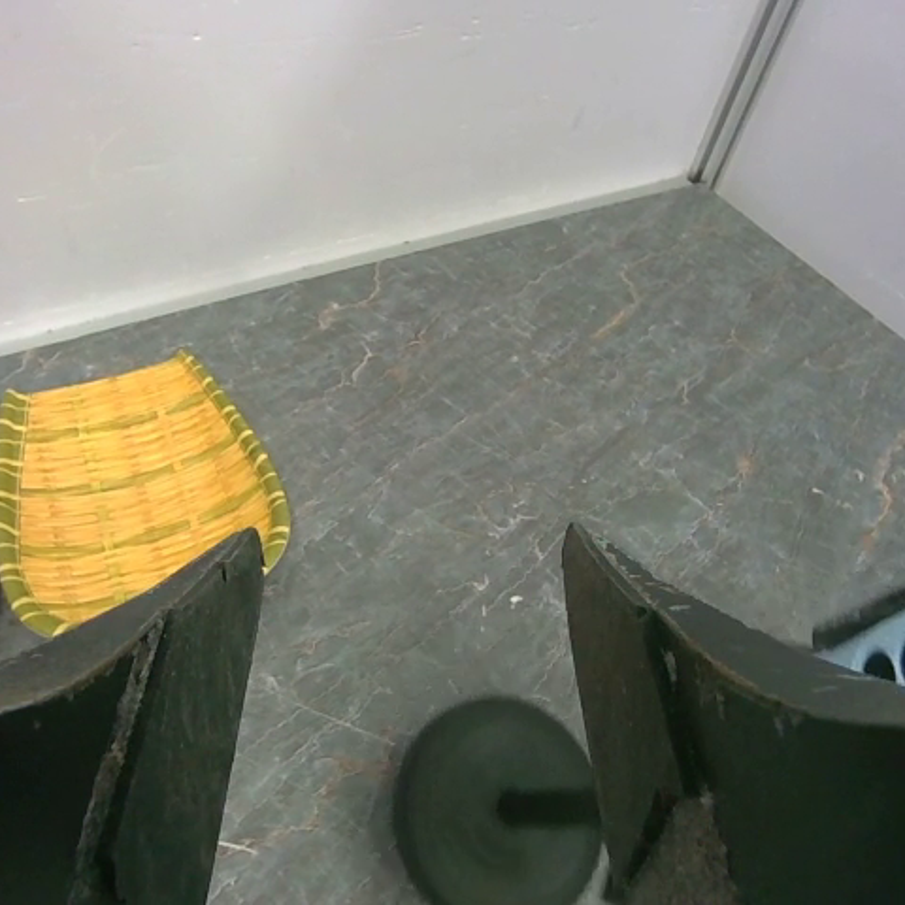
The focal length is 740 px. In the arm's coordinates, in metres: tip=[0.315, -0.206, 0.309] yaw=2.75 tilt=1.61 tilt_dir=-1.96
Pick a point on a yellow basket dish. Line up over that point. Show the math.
Yellow basket dish: at (136, 470)
Going straight down, the gripper lands at: (363, 882)
Error right in the picture ≈ -0.167 m
Error up in the picture ≈ 0.239 m
Picture right, in the arm's axes = (cos(yaw), sin(yaw)) = (cos(2.75), sin(2.75)) = (-0.924, 0.382)
Picture up, in the arm's axes = (-sin(yaw), cos(yaw)) = (-0.382, -0.924)
Move = error right * picture right + error up * picture up = -0.167 * (-0.924, 0.382) + 0.239 * (-0.382, -0.924) = (0.063, -0.285) m
Target = tip + move = (0.315, -0.206) + (0.063, -0.285) = (0.378, -0.491) m
Distance to move = sqrt(0.063^2 + (-0.285)^2) = 0.292 m
Lined up to begin with (within 0.02 m)? 0.292 >= 0.02, so no
